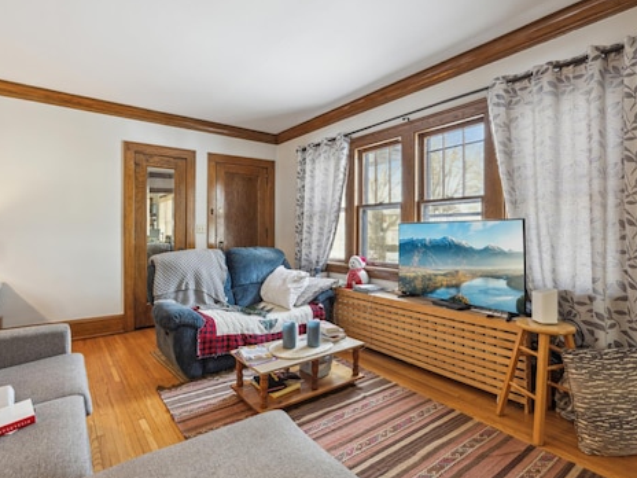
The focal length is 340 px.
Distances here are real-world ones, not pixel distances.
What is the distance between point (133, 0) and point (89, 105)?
1998 mm

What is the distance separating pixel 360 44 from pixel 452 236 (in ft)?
5.28

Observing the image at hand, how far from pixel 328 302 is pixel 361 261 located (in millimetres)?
545

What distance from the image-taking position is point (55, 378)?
5.33ft

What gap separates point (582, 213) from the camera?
7.28 feet

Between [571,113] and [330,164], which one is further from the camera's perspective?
[330,164]

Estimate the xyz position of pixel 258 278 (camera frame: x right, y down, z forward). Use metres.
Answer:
(-0.65, 0.41, 3.62)

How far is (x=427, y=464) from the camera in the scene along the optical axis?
177 cm

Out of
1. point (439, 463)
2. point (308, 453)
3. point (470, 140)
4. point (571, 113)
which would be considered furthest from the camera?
point (470, 140)

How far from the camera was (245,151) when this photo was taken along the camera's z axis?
15.4 feet

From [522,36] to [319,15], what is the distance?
4.66 ft

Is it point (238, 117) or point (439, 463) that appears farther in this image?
point (238, 117)

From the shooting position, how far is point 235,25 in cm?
226

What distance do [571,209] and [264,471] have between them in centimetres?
232

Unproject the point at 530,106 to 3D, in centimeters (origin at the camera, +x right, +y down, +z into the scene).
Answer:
(145, -91, 242)

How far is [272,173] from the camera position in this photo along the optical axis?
498 cm

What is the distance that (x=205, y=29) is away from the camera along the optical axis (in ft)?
7.51

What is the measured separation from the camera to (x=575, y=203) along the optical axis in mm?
2238

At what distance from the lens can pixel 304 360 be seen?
2223 mm

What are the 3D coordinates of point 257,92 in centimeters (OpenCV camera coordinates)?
(-63, -148, 340)

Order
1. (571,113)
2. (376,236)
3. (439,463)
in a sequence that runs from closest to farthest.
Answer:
(439,463) < (571,113) < (376,236)

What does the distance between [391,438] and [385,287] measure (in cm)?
169

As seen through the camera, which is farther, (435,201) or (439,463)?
(435,201)
